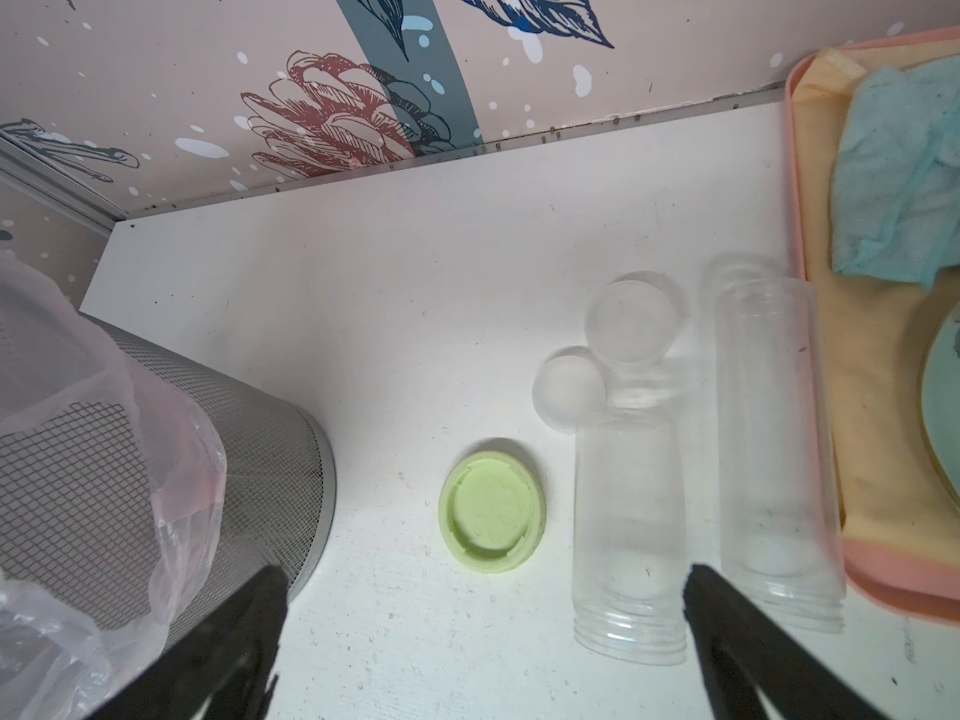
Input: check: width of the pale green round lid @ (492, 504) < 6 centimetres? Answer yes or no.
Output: No.
